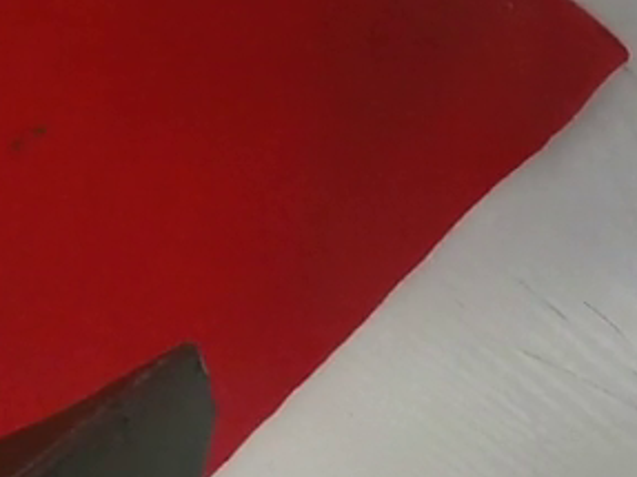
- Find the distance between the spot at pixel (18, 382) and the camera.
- About 27 centimeters.
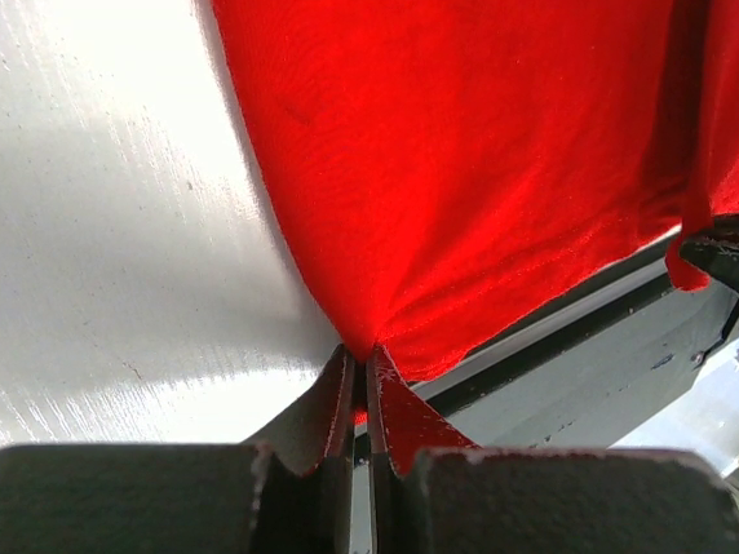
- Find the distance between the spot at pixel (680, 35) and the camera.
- About 16 centimeters.
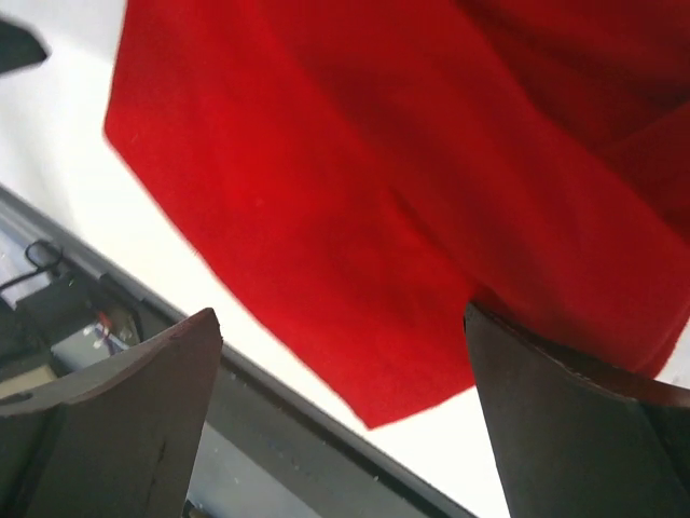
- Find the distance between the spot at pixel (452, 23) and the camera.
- About 12 centimeters.
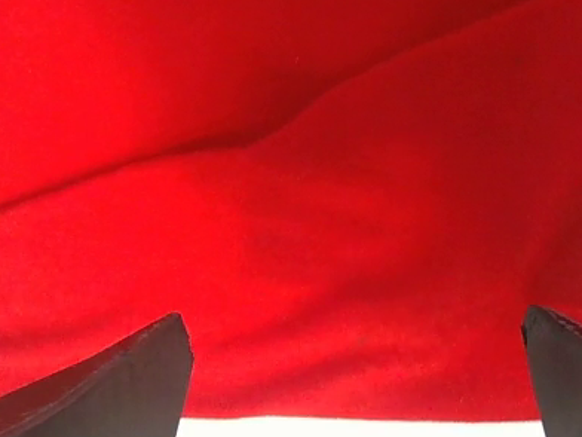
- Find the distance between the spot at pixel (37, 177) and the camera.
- About 21 centimeters.
